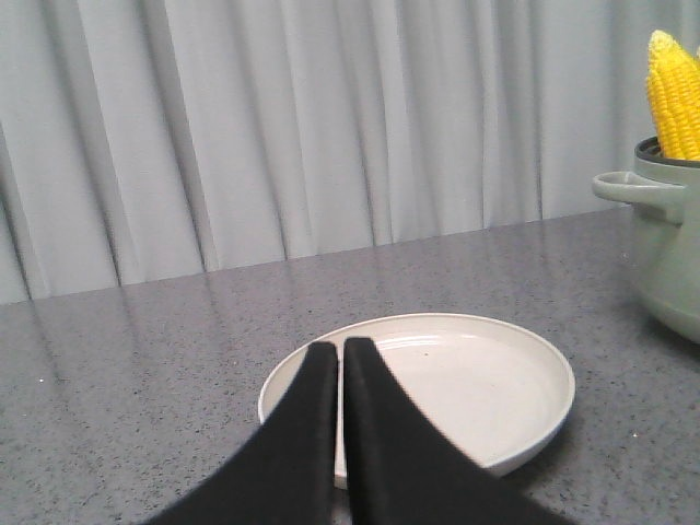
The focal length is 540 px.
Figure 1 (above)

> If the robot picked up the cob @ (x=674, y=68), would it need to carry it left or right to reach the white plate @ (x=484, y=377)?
left
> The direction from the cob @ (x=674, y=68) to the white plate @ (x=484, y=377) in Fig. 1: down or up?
down
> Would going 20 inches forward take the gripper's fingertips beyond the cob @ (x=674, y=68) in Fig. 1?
yes
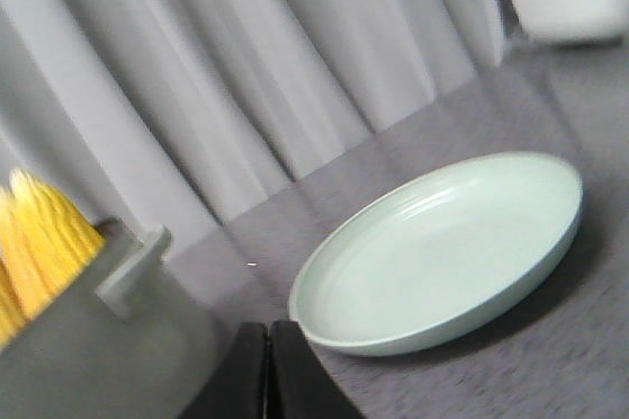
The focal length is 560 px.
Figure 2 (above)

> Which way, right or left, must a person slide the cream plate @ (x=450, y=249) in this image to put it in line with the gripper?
left
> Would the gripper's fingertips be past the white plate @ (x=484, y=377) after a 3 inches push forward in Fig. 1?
no
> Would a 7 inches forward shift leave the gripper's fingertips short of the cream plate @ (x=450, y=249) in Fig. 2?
yes
